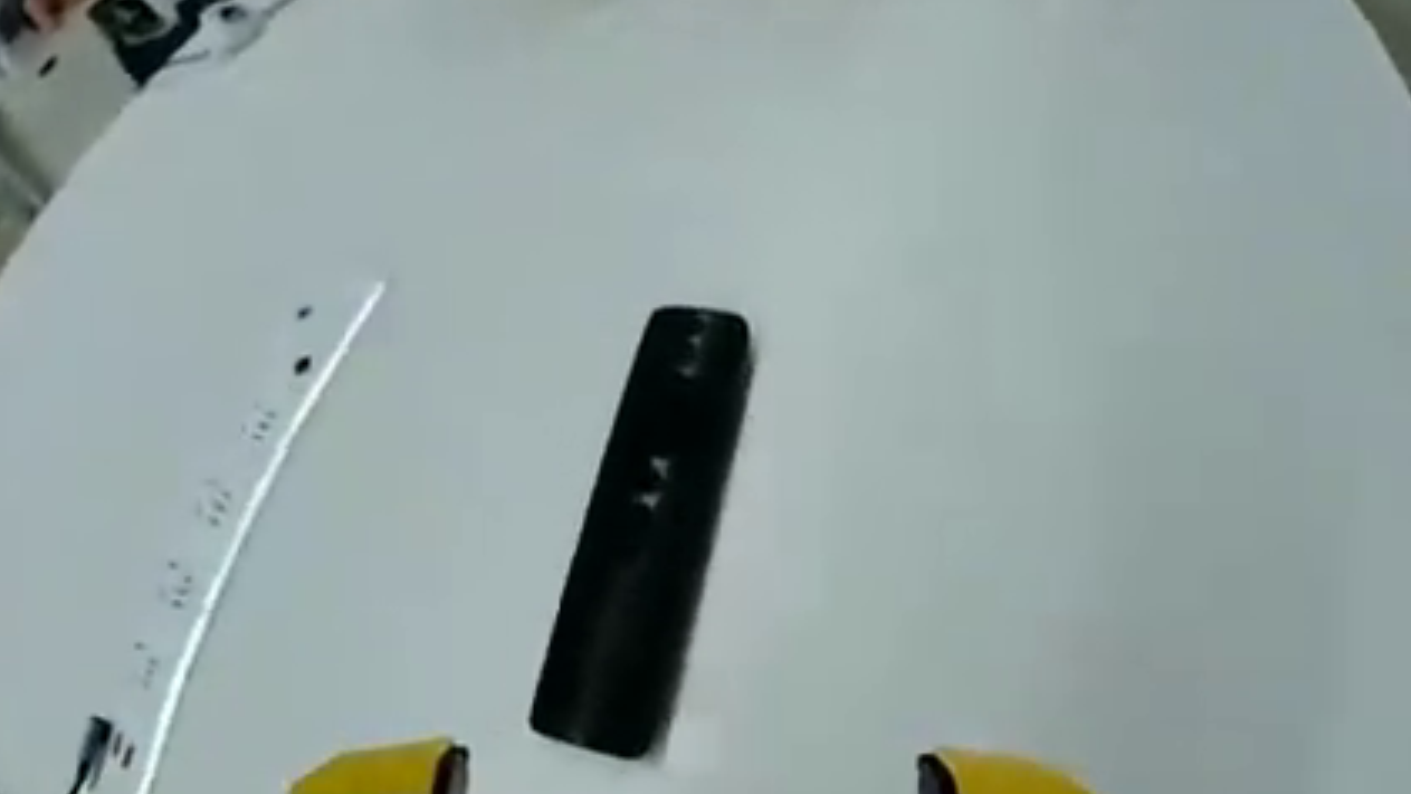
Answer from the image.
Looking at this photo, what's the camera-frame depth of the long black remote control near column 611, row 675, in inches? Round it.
8 in.

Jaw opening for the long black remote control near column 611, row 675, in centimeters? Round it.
4 cm.

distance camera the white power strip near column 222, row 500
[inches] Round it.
10 in.

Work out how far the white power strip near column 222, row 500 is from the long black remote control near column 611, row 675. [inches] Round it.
8 in.

